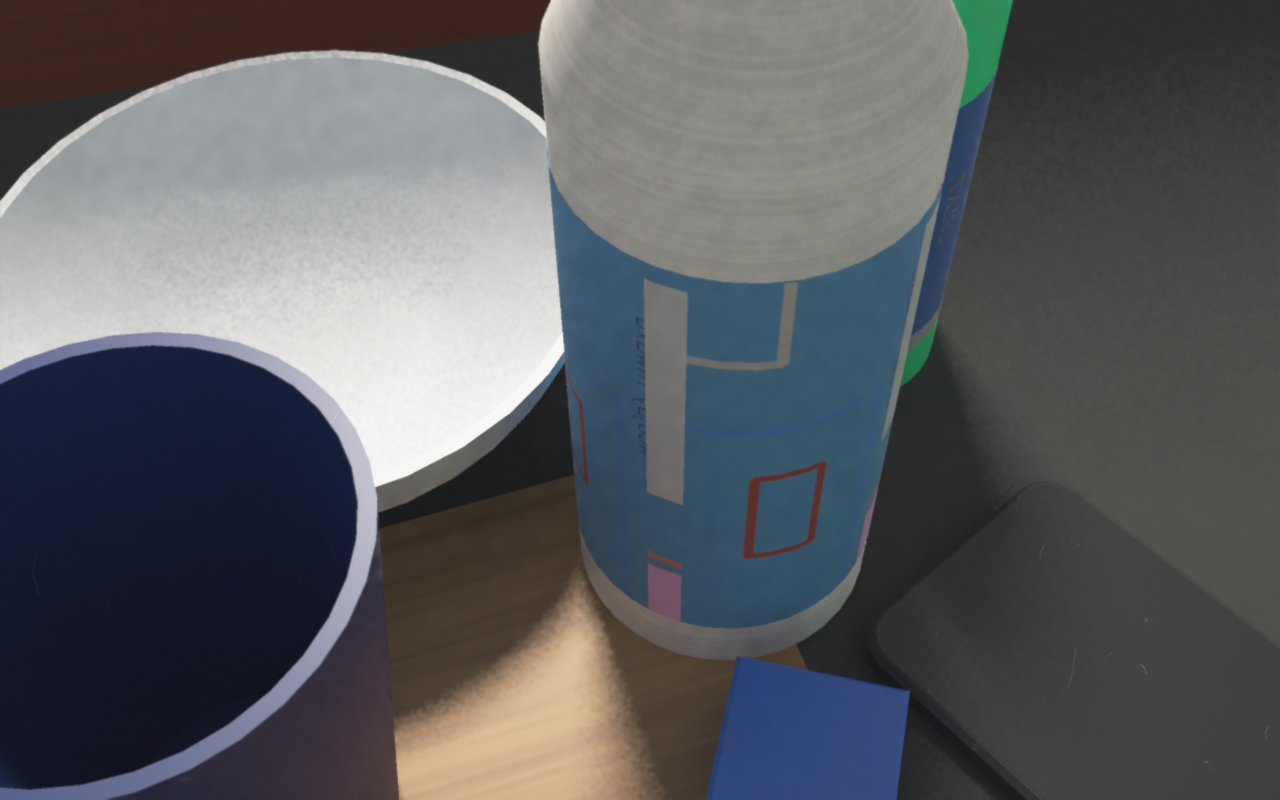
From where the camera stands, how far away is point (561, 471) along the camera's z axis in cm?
35.9

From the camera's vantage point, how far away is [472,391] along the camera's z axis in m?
0.364

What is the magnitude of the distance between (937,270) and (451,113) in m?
0.140

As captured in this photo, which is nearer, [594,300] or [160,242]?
[594,300]

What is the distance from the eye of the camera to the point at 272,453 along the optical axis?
0.252m

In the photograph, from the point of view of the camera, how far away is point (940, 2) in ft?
0.700

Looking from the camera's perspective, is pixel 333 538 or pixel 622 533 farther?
pixel 622 533

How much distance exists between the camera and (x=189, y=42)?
0.619 m

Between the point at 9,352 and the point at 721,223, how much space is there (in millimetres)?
207

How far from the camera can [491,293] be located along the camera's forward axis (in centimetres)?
38.0

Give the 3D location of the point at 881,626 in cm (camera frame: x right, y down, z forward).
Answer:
(5.6, 5.2, 32.1)

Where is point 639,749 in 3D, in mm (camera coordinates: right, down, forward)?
(0, 78, 309)

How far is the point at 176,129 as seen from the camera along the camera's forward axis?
1.256ft

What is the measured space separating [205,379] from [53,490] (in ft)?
0.123

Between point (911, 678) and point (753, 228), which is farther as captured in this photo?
point (911, 678)

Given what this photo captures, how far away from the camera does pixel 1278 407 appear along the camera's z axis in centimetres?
37.0

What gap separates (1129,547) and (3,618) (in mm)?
246
